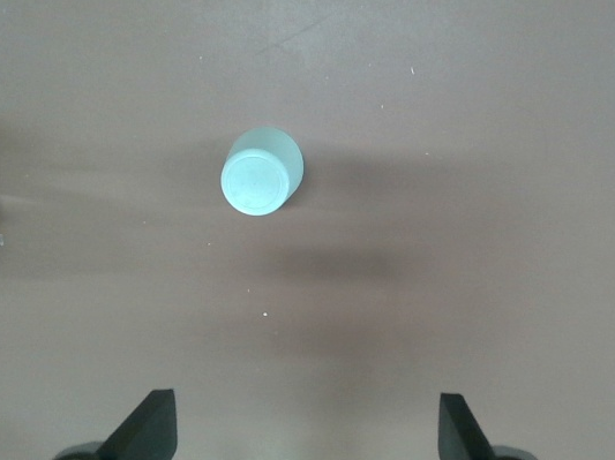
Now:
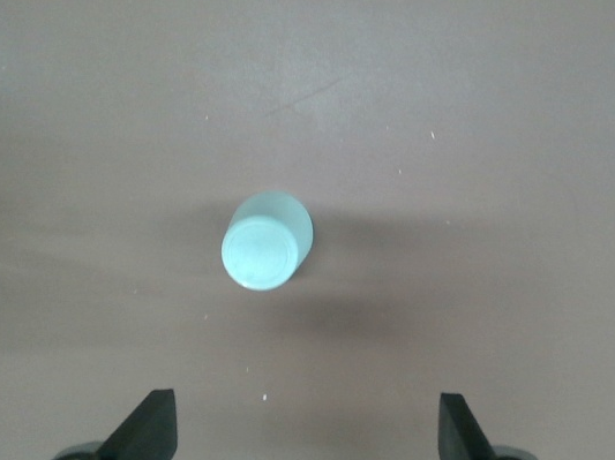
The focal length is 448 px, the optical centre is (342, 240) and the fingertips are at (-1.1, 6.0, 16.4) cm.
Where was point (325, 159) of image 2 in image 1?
[313, 96]
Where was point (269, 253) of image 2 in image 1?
[264, 183]
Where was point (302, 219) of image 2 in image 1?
[293, 152]
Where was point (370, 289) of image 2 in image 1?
[358, 217]
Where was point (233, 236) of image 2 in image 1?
[231, 168]
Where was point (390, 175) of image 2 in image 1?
[373, 110]
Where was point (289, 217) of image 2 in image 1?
[280, 150]
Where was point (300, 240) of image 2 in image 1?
[291, 171]
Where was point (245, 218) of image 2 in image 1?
[241, 151]
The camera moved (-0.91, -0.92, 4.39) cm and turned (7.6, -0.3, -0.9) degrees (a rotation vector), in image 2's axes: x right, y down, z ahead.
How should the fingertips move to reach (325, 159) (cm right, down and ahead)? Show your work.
Same point in image 1: (313, 96)
Lens distortion: small
With the camera's turn undone = (313, 96) rotated by (-7.6, 0.3, 0.9) degrees = (318, 159)
Parallax in x = 318 - 325 = -7 px, too small to triangulate
Depth by eye: about 39.5 cm
Right of the camera = (x - centre x) * depth / focal length = (325 - 342) * 39.5 / 448 = -1.5 cm
Down from the camera = (y - centre y) * depth / focal length = (159 - 240) * 39.5 / 448 = -7.1 cm
From the fingertips = (right, down, depth) - fingertips = (-1.5, -7.1, 39.5) - (-1.1, 6.0, 16.4) = (-0.4, -13.1, 23.1) cm
Between the fingers? no
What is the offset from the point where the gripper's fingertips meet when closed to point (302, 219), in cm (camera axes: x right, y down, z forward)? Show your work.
Same point in image 1: (293, 152)
Lens distortion: small
With the camera's turn undone = (293, 152) rotated by (-7.6, 0.3, 0.9) degrees = (297, 212)
Parallax in y = 212 - 219 = -7 px, too small to triangulate
Depth by eye: about 38.0 cm
Right of the camera = (x - centre x) * depth / focal length = (302 - 342) * 38.0 / 448 = -3.4 cm
Down from the camera = (y - centre y) * depth / focal length = (219 - 240) * 38.0 / 448 = -1.8 cm
From the fingertips = (right, down, depth) - fingertips = (-3.4, -1.8, 38.0) - (-1.1, 6.0, 16.4) = (-2.3, -7.8, 21.6) cm
Between the fingers? no
